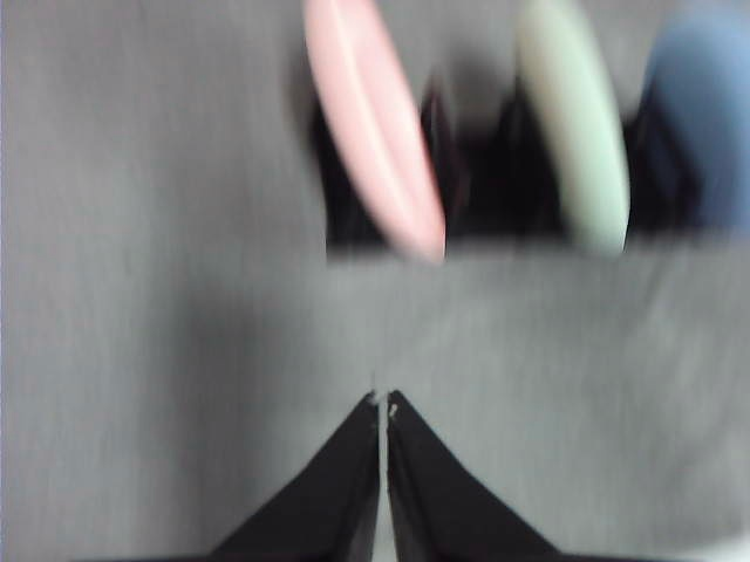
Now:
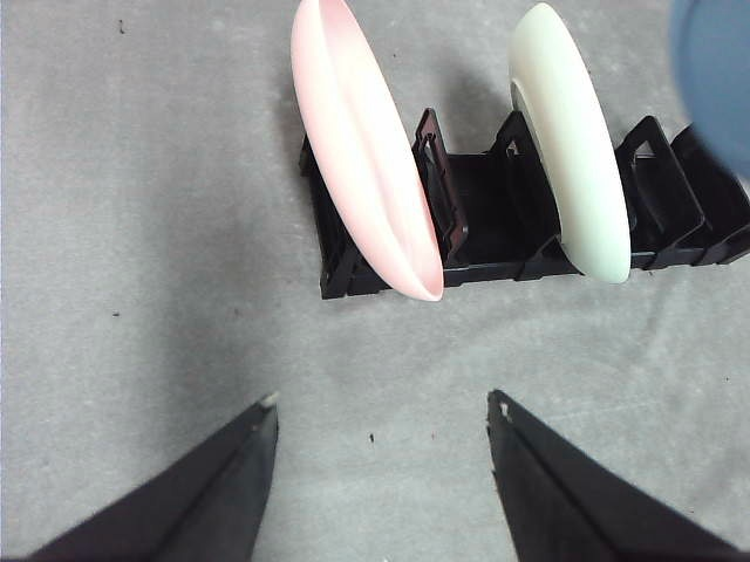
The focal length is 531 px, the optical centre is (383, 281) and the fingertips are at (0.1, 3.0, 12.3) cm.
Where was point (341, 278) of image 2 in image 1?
[346, 235]
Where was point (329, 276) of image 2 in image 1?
[334, 233]
